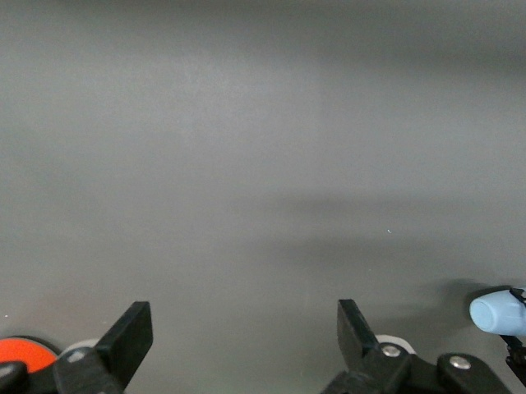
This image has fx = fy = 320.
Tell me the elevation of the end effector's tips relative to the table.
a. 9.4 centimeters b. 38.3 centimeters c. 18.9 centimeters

b. 38.3 centimeters

